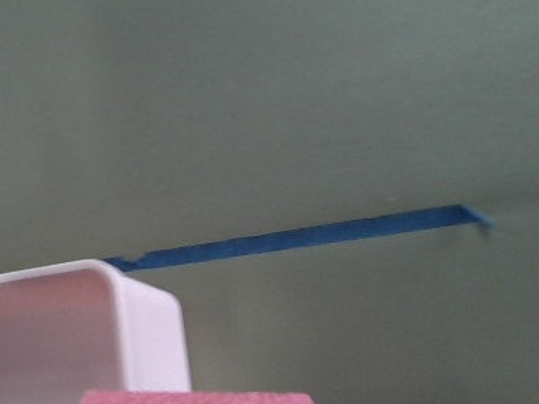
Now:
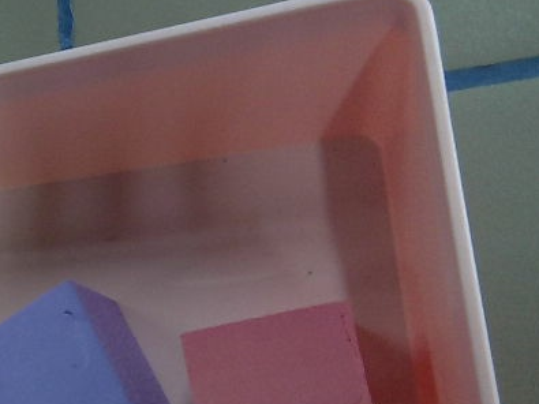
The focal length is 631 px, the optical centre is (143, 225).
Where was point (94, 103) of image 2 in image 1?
out of view
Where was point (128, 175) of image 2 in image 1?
out of view
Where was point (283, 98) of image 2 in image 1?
[77, 292]
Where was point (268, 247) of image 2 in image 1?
[97, 387]
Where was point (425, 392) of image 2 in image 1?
out of view
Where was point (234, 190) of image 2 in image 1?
[72, 337]
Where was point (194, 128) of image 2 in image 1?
[24, 304]
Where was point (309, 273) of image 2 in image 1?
out of view
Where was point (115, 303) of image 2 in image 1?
out of view
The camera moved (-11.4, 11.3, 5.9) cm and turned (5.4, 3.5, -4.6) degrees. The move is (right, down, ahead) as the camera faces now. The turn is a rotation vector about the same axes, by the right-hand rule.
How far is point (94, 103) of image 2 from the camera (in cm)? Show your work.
Match in image 1: out of view, so can't triangulate
Depth: about 25.7 cm
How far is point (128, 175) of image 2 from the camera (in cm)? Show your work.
Match in image 1: out of view, so can't triangulate
Depth: about 32.2 cm
